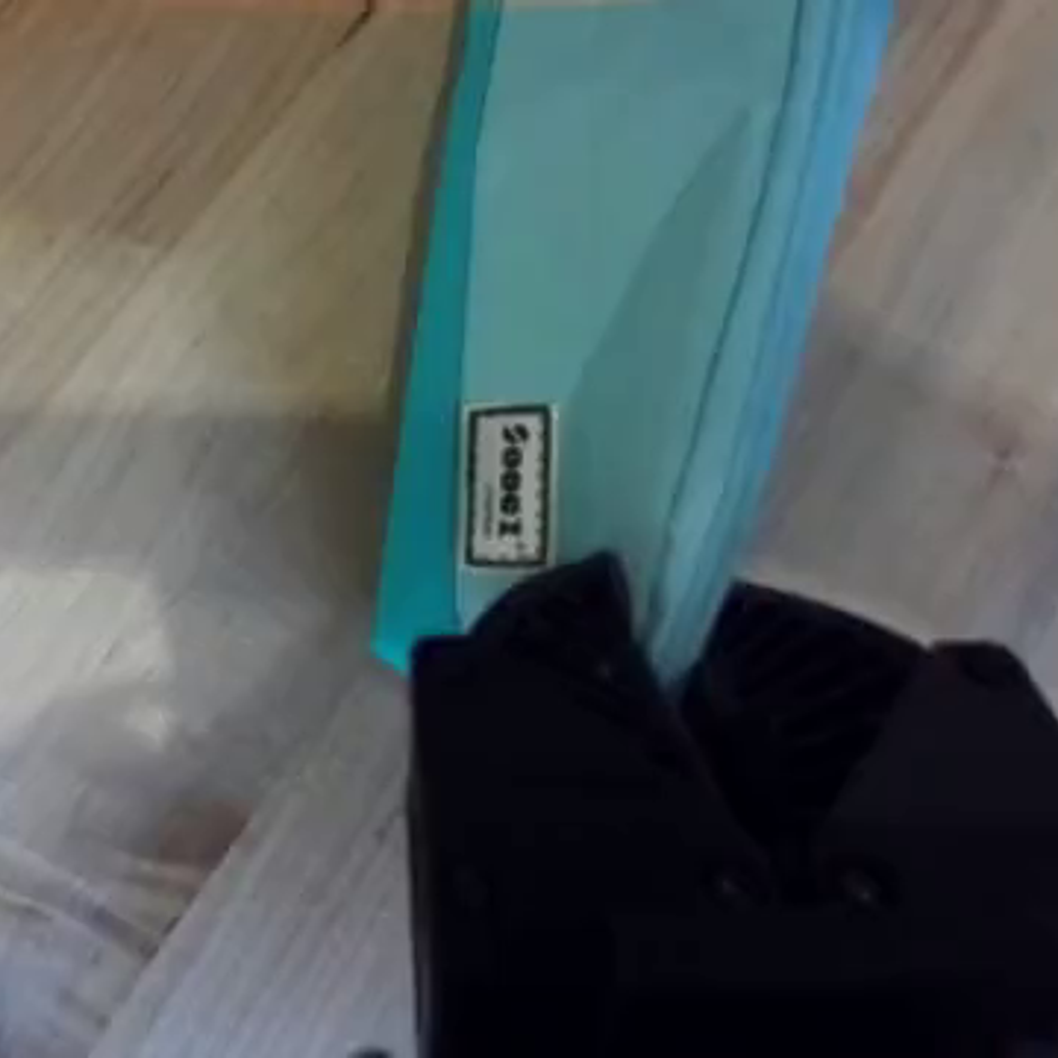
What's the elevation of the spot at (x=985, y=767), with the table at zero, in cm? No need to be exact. 15 cm.
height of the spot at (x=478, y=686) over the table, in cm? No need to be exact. 13 cm.
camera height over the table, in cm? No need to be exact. 24 cm.
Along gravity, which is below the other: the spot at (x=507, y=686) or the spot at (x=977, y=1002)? The spot at (x=507, y=686).
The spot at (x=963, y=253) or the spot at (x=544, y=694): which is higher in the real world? The spot at (x=544, y=694).
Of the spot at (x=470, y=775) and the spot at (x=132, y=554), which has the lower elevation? The spot at (x=132, y=554).
